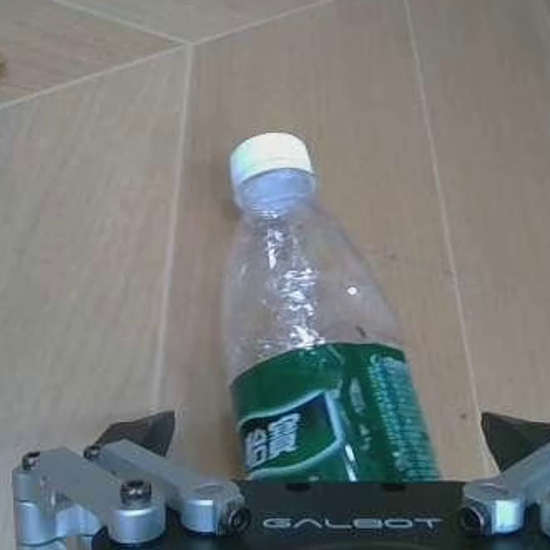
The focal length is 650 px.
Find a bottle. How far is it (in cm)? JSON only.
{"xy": [326, 404], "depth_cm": 19.0}
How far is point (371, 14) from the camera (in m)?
0.408
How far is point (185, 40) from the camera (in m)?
0.326
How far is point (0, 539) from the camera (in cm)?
19.0
